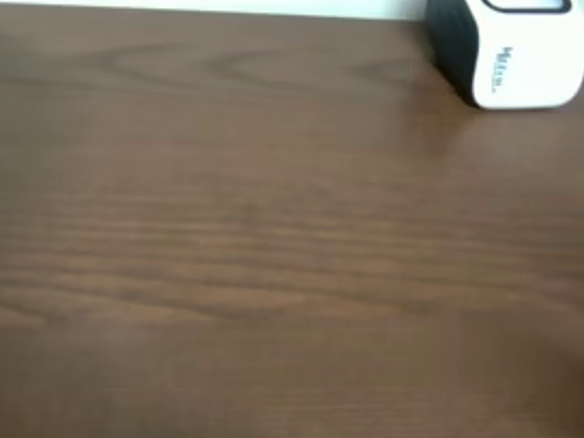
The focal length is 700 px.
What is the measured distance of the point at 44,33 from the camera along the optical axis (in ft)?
1.688

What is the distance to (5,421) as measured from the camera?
257 mm

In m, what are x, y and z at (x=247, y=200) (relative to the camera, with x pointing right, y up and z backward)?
(-0.024, 0.010, -0.381)

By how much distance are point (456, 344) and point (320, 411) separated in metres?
0.075

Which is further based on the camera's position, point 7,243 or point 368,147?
point 368,147

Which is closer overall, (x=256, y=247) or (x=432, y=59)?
(x=256, y=247)

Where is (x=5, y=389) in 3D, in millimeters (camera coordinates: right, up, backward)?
(-112, -67, -268)

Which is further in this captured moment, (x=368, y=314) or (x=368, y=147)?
(x=368, y=147)

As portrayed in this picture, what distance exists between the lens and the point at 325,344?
306mm

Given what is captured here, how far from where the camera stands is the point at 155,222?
0.357 m

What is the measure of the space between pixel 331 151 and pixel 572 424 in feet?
0.691

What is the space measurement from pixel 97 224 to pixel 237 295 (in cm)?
8.5

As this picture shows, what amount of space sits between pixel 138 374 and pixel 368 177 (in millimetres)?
190

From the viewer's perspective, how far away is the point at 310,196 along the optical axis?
15.42 inches

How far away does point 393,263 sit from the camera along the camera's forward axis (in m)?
0.355

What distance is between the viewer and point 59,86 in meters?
0.454

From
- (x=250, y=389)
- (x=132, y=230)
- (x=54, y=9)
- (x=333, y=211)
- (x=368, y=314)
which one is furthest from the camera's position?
(x=54, y=9)

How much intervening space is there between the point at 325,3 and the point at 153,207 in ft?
0.985

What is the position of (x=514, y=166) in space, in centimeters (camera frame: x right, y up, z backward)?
(13.9, 3.3, -44.1)

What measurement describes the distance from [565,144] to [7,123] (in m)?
0.358

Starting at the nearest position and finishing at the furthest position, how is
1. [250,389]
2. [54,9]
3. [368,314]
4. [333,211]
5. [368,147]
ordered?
[250,389] < [368,314] < [333,211] < [368,147] < [54,9]

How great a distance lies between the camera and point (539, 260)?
14.57 inches

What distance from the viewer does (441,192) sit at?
1.339 ft
